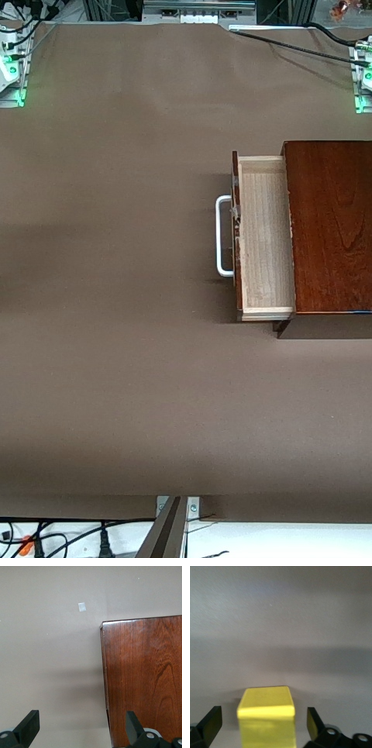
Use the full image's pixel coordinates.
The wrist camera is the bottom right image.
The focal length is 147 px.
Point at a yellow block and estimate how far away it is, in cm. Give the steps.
Position in the image: (266, 710)
Edges: (237, 718), (295, 716)
Size in pixels = √((295 − 237)² + (718 − 716)²) = 58 px
True size ≈ 5.0 cm
Depth = focal length × true size / size in pixels = 147 × 5.0 / 58 = 12.7 cm
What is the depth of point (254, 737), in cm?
12.9
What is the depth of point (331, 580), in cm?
15.5
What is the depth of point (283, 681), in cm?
17.3
